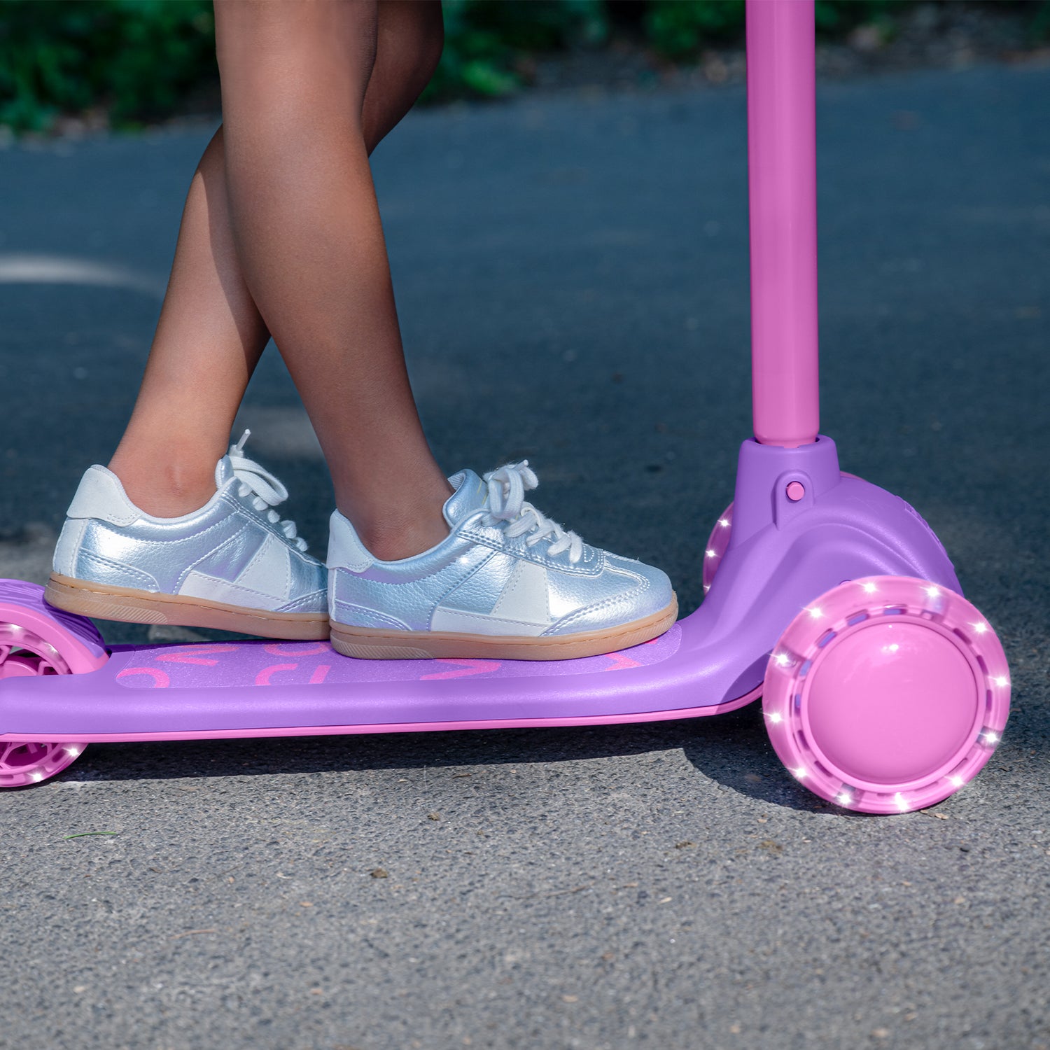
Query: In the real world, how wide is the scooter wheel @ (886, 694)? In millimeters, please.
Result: Just about 125 mm.
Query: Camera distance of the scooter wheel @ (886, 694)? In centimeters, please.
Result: It's about 103.2 cm away.
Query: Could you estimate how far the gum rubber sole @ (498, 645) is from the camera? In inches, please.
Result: The gum rubber sole @ (498, 645) sits about 44.3 in away.
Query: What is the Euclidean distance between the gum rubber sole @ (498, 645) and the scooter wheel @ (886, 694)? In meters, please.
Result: That's roughly 0.219 m.
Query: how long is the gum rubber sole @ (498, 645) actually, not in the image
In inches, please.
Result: It comes to about 7.5 in.
